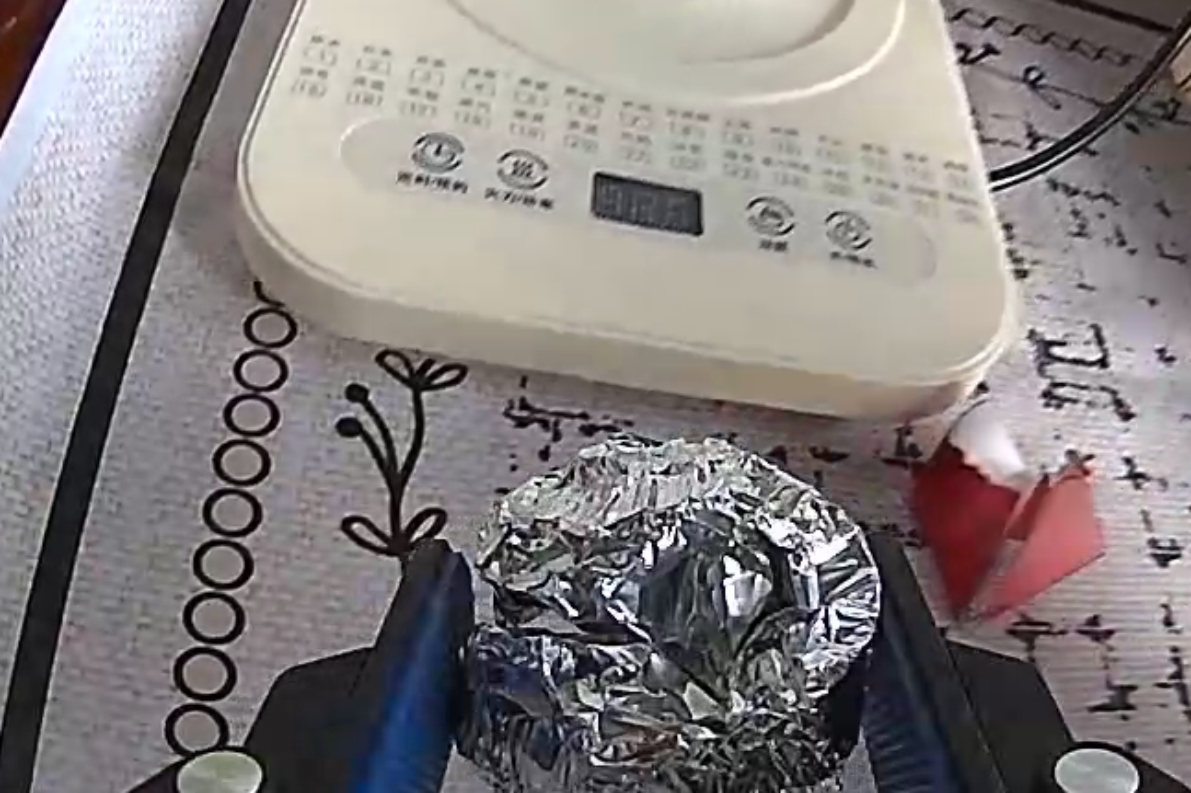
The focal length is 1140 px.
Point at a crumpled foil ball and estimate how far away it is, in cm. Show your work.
Pixel: (676, 633)
Endpoints: (483, 615), (868, 650)
Apparent span = sqrt((868 - 483)**2 + (650 - 615)**2) = 387 px
True span ~ 3.7 cm
Distance from the camera = focal length * true span / apparent span = 1140 * 3.7 / 387 = 10.9 cm
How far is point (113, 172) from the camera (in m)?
0.231
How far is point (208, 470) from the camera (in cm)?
20.2
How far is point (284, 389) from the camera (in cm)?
21.7
